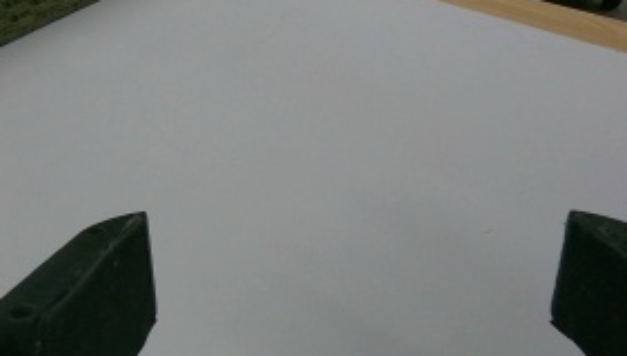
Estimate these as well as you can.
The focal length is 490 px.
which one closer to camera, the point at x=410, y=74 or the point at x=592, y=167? point at x=592, y=167
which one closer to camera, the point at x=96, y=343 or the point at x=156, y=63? point at x=96, y=343
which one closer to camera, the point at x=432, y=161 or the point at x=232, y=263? point at x=232, y=263
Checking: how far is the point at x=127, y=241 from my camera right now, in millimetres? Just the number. 83
